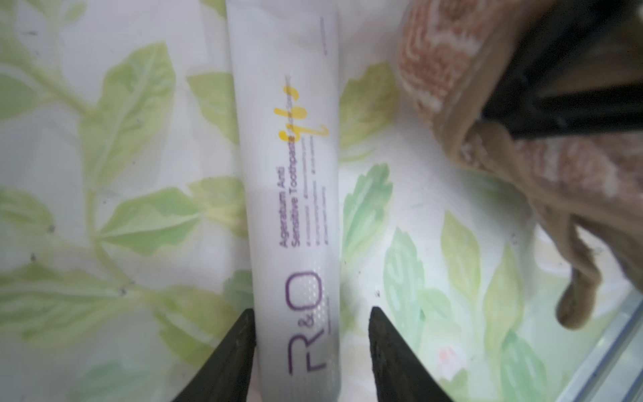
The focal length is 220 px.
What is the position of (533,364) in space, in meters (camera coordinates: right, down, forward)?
(0.116, 0.084, 0.121)

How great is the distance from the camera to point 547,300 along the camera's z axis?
123 millimetres

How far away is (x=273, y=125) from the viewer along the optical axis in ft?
0.264

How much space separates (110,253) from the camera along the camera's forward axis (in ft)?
0.281

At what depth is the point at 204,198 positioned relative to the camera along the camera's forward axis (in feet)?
0.300

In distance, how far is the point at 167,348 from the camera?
3.46 inches

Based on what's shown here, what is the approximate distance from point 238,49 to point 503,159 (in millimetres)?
98

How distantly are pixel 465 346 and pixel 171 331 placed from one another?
0.445 feet

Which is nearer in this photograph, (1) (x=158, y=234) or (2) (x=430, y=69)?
(2) (x=430, y=69)

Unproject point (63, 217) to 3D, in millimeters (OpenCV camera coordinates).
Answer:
(-95, 7, 83)

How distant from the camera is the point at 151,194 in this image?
0.290 ft

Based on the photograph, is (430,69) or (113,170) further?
(113,170)

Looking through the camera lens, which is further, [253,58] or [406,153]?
[406,153]

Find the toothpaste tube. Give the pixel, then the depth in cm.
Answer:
(289, 174), 7.9 cm

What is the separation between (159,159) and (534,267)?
0.190m

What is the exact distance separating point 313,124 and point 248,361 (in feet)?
0.289

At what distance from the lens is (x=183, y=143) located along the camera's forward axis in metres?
0.091

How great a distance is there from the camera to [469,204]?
0.116 m
